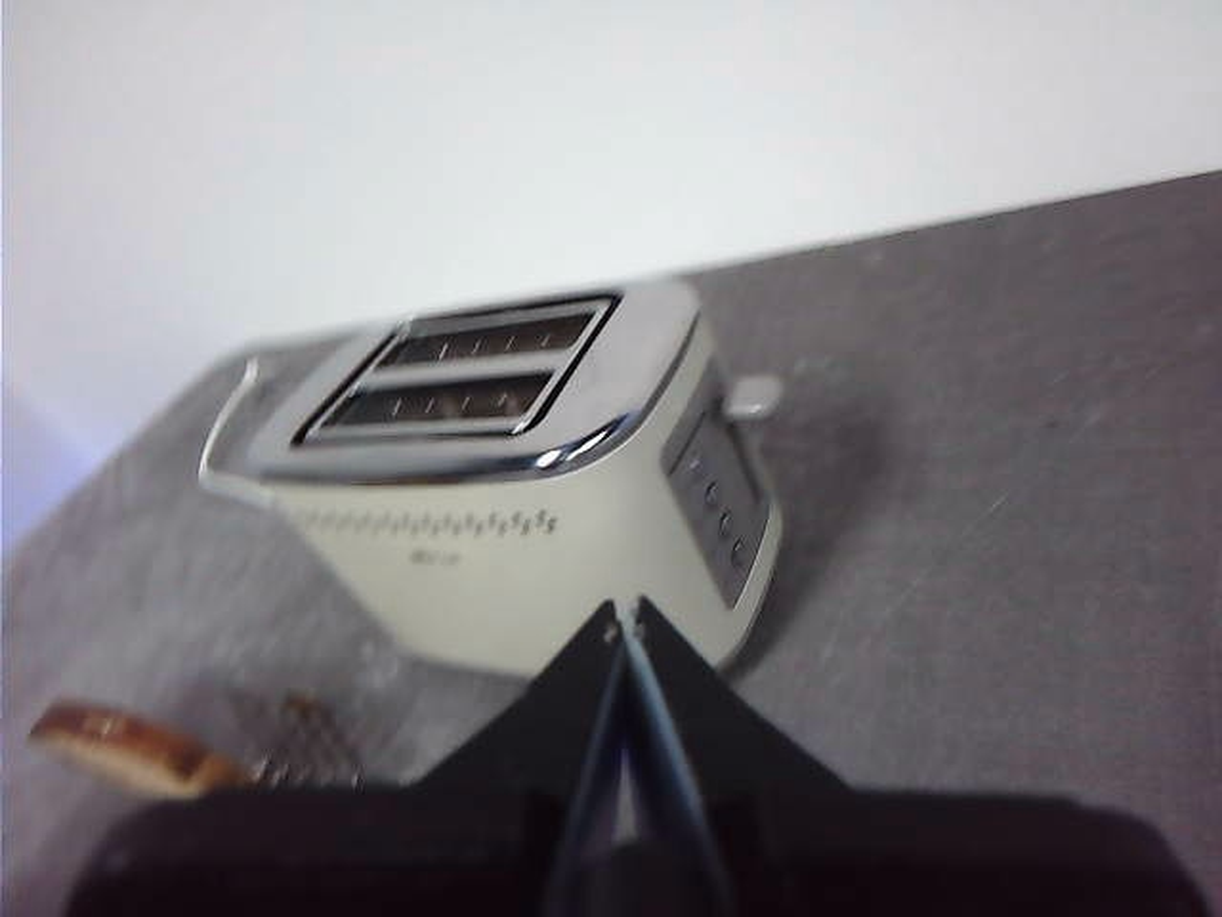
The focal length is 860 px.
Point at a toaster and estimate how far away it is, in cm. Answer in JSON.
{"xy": [499, 469], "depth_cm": 36.5}
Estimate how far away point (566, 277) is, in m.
0.909
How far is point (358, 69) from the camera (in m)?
0.819
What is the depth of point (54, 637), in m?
0.745
